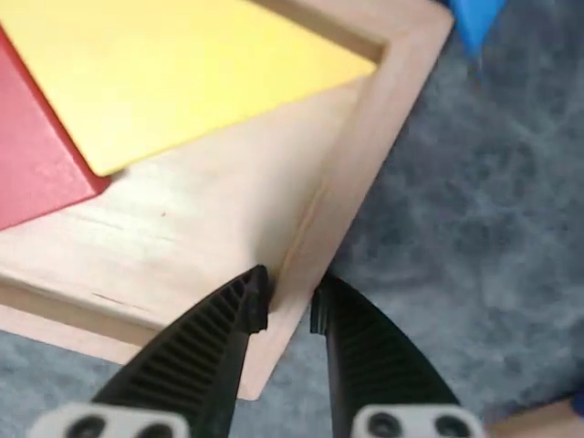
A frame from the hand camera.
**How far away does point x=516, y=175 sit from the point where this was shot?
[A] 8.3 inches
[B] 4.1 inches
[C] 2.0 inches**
B

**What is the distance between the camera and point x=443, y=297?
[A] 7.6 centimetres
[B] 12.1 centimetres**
B

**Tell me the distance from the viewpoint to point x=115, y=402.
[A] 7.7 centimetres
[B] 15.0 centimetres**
A

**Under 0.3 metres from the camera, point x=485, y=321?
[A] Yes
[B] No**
A

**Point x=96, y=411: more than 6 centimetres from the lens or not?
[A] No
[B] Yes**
B

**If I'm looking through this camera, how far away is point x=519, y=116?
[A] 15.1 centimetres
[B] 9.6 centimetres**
B

